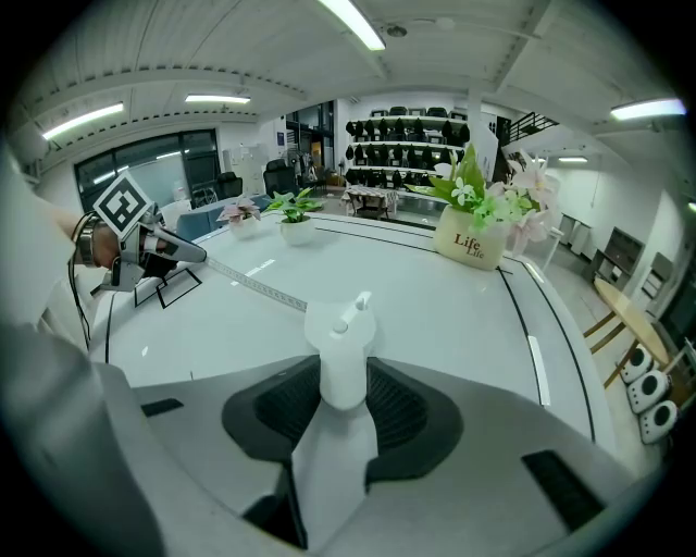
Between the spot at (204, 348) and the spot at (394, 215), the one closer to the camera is the spot at (204, 348).
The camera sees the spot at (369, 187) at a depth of 2.78 metres.
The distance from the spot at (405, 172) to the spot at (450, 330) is 2.97 metres.
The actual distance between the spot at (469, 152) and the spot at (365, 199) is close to 2.83 metres.
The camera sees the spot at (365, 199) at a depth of 2.73 metres.
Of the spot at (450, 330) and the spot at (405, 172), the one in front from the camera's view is the spot at (450, 330).
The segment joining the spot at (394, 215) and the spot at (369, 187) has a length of 0.71 metres.
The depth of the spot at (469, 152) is 0.16 metres.
